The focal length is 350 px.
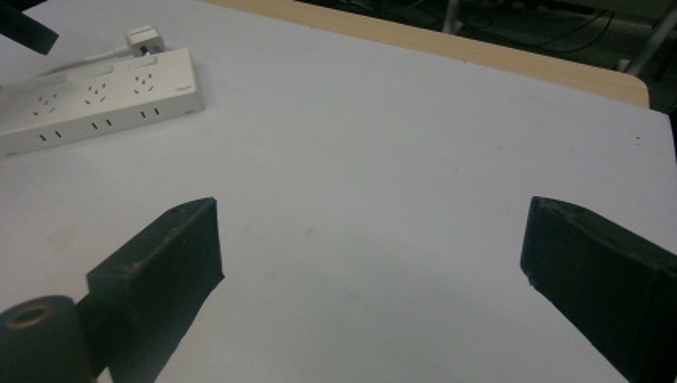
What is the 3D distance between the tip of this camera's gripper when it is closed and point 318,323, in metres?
0.132

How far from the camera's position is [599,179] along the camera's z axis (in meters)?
0.283

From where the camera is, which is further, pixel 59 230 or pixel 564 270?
pixel 59 230

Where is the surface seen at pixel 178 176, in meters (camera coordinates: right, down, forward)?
(-0.137, -0.013, 0.297)

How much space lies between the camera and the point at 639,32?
5.073 feet

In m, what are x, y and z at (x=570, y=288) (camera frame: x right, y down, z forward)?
(0.051, 0.021, 0.075)

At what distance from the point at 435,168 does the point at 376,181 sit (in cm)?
5.2

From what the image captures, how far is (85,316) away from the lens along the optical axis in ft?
0.187

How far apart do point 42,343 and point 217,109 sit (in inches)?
13.05

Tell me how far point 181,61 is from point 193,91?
58 mm

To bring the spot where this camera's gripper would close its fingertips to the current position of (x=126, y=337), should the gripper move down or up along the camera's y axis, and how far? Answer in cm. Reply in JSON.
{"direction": "down", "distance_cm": 1.9}

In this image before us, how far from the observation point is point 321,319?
21.9 cm

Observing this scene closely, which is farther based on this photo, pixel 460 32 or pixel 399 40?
pixel 460 32

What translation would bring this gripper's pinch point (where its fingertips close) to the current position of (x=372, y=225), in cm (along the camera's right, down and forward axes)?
(1.7, 2.0, 14.9)

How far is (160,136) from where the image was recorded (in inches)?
12.97

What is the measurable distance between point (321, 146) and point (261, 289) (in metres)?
0.140

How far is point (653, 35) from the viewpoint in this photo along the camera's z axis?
1.209m

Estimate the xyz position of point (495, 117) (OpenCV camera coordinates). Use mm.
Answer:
(151, -71, 332)

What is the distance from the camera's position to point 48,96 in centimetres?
33.3

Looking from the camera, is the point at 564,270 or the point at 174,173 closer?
the point at 564,270

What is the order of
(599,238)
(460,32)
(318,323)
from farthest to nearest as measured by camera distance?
1. (460,32)
2. (318,323)
3. (599,238)

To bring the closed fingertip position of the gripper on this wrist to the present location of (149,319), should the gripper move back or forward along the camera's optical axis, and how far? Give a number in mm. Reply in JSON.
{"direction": "back", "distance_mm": 49}

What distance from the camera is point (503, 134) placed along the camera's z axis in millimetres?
317

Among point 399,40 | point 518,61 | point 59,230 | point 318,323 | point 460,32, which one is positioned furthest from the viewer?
point 460,32

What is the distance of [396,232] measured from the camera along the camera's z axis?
0.844 ft

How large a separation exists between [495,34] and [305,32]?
1.470 metres

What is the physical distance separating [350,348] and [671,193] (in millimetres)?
279
